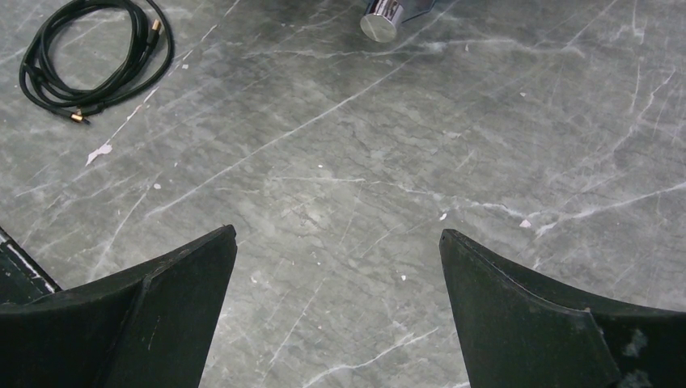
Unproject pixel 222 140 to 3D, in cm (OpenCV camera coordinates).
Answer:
(-13.5, -5.5, 37.1)

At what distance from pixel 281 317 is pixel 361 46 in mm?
293

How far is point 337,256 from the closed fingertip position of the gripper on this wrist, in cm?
18.5

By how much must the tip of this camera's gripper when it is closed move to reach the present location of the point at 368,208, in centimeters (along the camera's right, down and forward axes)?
(2.4, -0.4, 18.9)

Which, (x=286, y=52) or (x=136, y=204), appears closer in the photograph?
(x=136, y=204)

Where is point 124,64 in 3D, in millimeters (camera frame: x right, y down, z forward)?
(-246, -141, 381)

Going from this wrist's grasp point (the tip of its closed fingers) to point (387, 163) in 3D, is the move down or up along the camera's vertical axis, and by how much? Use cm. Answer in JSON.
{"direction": "up", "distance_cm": 4.7}

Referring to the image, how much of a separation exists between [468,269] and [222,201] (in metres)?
0.29

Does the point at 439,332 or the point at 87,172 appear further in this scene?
the point at 87,172

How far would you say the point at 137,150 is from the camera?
376 mm

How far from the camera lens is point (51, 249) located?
1.166 ft

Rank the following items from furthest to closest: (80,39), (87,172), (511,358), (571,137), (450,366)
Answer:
(80,39), (87,172), (571,137), (450,366), (511,358)

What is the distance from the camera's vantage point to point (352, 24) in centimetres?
39.4

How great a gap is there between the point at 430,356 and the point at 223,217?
232 mm

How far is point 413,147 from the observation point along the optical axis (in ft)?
1.15

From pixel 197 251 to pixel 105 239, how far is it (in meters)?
0.31

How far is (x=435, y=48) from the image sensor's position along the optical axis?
1.239ft

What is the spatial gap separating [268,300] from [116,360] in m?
0.26

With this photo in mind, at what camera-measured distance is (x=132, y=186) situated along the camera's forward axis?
36.6cm

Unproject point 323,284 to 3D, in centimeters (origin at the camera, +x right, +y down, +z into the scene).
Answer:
(-2.4, 8.5, 32.3)

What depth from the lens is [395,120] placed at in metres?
0.36

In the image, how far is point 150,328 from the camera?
8.8 centimetres

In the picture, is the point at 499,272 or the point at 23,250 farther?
the point at 23,250

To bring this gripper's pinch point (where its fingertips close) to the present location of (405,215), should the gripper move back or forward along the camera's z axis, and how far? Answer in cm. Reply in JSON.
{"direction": "forward", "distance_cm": 18.5}

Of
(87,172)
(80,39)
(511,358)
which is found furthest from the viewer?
(80,39)

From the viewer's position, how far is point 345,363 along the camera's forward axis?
30.5 cm

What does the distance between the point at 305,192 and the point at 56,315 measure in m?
0.29
